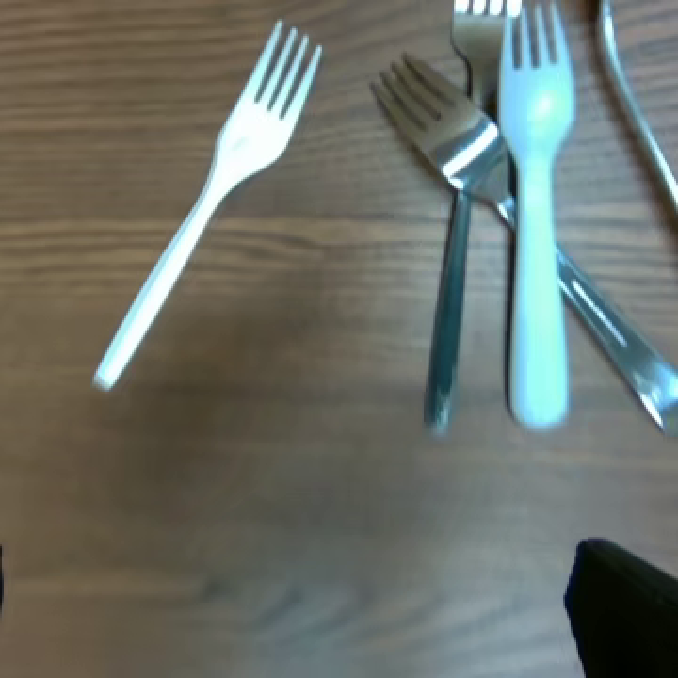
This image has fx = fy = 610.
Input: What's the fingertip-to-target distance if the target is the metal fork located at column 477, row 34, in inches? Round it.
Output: about 9 in
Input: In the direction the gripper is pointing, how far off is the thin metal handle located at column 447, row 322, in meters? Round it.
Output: about 0.16 m
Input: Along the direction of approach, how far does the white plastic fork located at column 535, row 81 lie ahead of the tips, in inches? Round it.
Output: about 6 in
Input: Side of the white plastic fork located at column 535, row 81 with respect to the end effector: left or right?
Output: right
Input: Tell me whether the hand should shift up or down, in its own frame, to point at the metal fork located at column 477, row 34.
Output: up
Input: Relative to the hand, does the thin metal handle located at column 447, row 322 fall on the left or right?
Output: right
